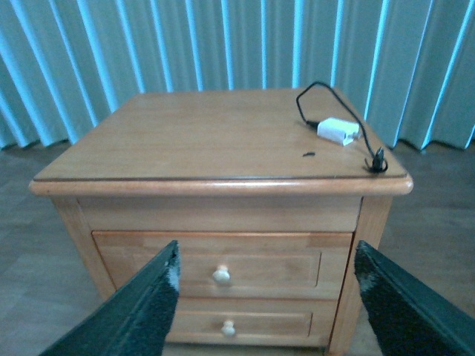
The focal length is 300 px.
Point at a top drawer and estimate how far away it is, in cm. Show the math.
Pixel: (283, 213)
Opposite edges: (84, 213), (358, 213)
Size in pixels = 358 - 84 = 274 px
Physical size ≈ 37.0 cm
Depth = focal length · physical size / size in pixels = 300 · 37.0 / 274 = 40.5 cm
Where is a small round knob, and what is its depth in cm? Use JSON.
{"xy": [228, 330], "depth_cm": 52.3}
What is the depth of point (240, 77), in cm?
130.8
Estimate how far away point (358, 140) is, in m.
0.420
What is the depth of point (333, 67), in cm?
123.3
